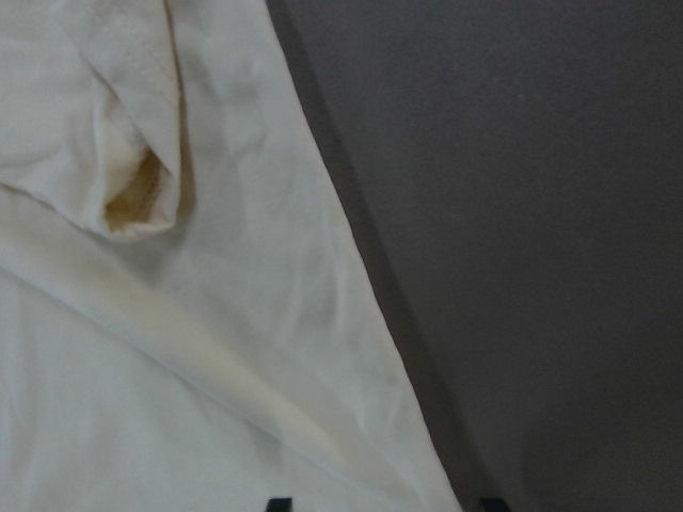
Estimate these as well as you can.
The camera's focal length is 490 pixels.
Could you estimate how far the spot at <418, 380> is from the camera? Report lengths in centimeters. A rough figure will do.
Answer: 16 cm, roughly.
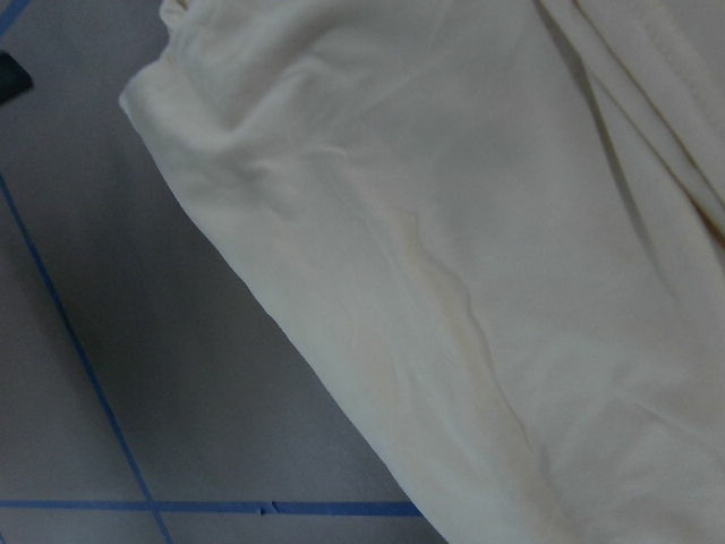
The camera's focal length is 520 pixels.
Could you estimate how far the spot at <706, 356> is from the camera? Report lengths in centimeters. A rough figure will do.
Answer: 21 cm, roughly.
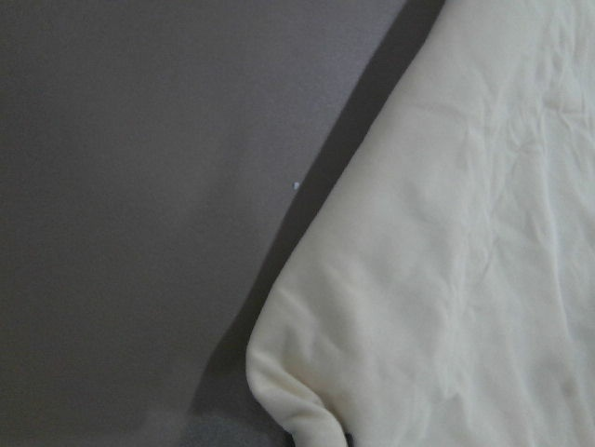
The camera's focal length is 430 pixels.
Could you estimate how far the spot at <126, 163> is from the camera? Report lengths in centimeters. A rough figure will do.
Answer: 14 cm, roughly.
